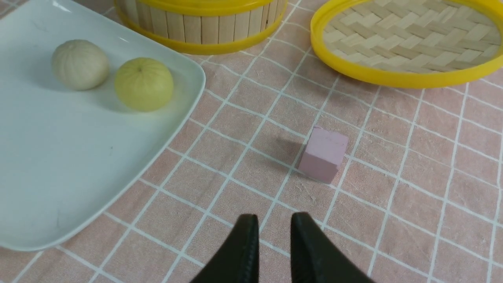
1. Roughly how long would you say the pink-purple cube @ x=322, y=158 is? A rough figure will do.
2 in.
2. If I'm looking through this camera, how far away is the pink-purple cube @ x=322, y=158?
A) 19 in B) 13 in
B)
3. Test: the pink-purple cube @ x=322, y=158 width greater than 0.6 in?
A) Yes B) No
A)
